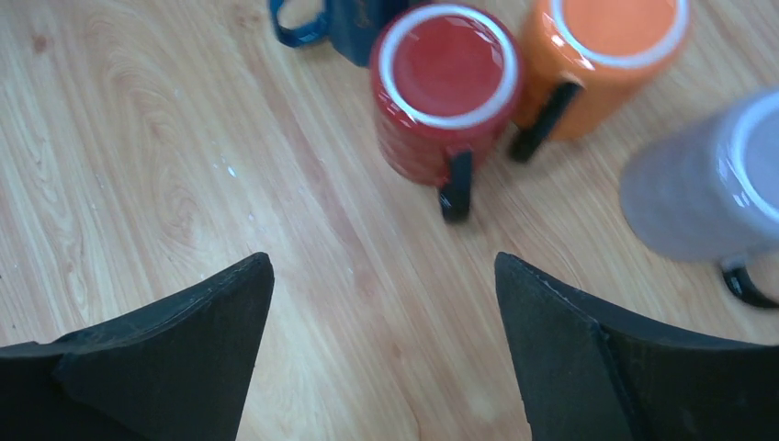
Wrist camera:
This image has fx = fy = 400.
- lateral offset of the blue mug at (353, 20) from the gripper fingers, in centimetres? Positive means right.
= -1.5
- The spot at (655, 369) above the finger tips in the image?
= no
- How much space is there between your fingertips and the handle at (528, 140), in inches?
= 5.6
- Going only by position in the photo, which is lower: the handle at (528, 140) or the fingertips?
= the fingertips
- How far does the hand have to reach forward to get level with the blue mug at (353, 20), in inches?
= 6.8
